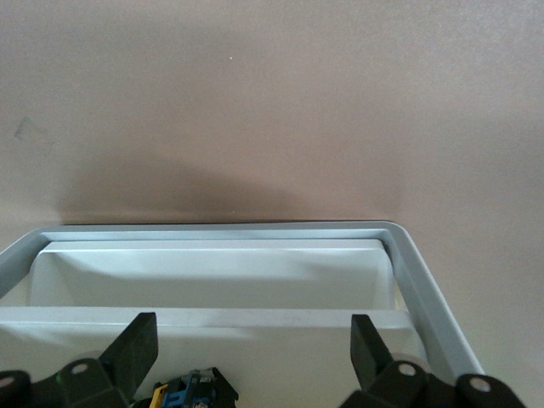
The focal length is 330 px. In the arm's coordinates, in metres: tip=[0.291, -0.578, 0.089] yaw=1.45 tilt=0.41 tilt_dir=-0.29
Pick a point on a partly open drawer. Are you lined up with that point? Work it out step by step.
Partly open drawer: at (256, 315)
Where the gripper would land: (256, 315)
Offset right in the image ≈ -0.001 m
Offset up in the image ≈ -0.001 m
Image right, in the arm's axes = (cos(yaw), sin(yaw)) = (cos(1.45), sin(1.45)) = (0.121, 0.993)
Image up, in the arm's axes = (-sin(yaw), cos(yaw)) = (-0.993, 0.121)
Move = offset right * image right + offset up * image up = -0.001 * (0.121, 0.993) + (-0.001) * (-0.993, 0.121) = (0.001, -0.001) m
New position = tip + move = (0.291, -0.578) + (0.001, -0.001) = (0.292, -0.579) m
Length of the move = sqrt(0.001^2 + (-0.001)^2) = 0.001 m
Lined up (within 0.02 m)? 0.001 < 0.02, so yes
